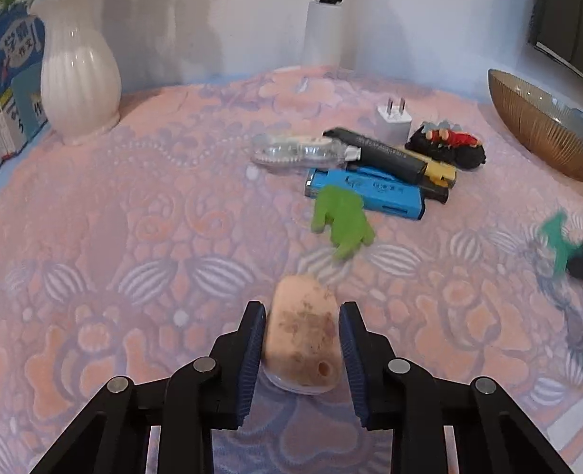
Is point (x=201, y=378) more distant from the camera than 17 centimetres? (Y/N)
N
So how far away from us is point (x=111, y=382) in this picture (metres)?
0.064 metres
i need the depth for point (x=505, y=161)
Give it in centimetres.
25.7 centimetres
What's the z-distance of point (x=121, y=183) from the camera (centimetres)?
18.8 centimetres
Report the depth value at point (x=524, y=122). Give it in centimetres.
24.6 centimetres
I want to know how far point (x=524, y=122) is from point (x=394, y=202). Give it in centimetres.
25.1 centimetres
